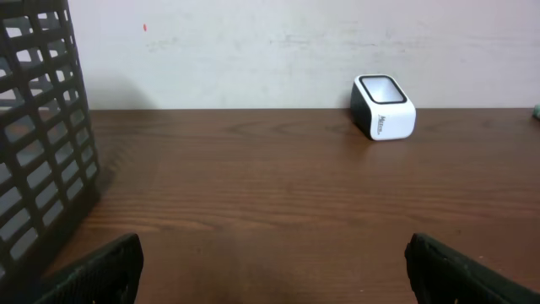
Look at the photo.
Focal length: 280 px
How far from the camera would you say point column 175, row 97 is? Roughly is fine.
About 59 centimetres from the camera.

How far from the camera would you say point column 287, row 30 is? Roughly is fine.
About 53 centimetres from the camera.

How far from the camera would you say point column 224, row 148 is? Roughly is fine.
About 46 centimetres from the camera.

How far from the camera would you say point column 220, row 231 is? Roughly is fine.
About 31 centimetres from the camera.

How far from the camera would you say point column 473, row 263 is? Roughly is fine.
About 7 centimetres from the camera.

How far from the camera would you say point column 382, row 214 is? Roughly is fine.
About 34 centimetres from the camera.

